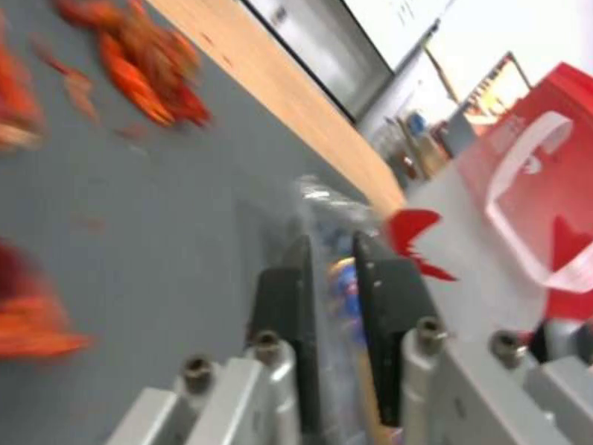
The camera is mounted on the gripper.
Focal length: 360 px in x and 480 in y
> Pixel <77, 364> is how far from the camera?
0.152 m
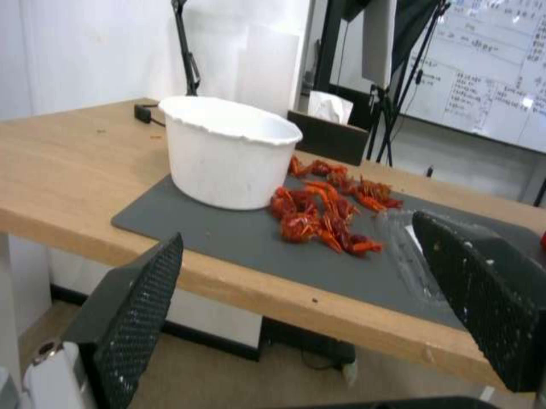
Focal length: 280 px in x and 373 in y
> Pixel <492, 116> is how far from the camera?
2.434 m
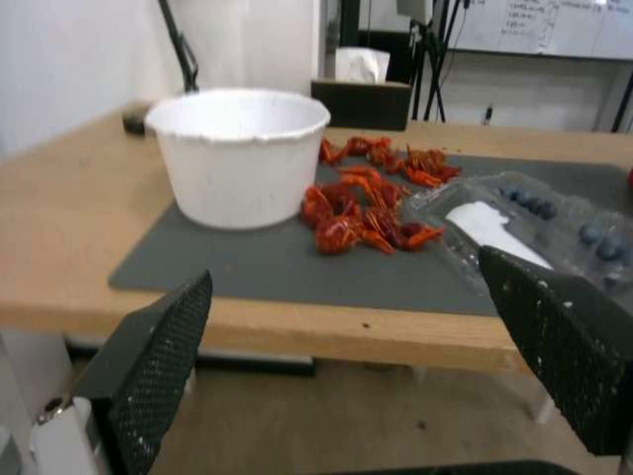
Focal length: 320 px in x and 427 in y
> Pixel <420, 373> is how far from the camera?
1.255 m
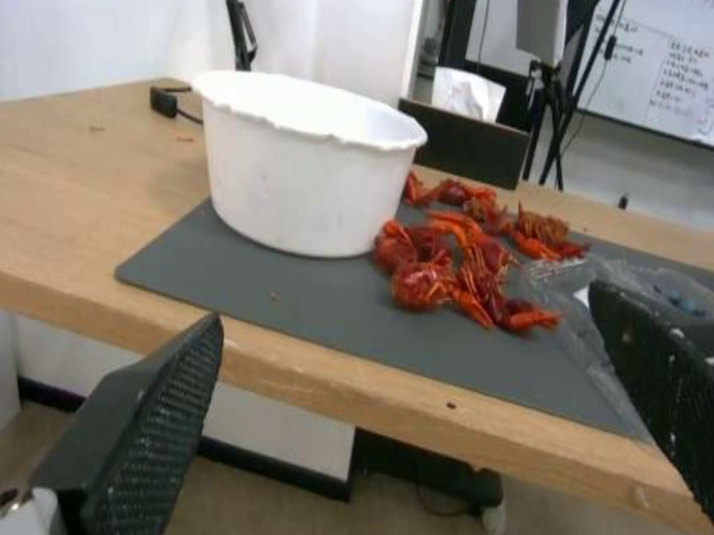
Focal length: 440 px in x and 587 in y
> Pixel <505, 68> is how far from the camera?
2.625 m
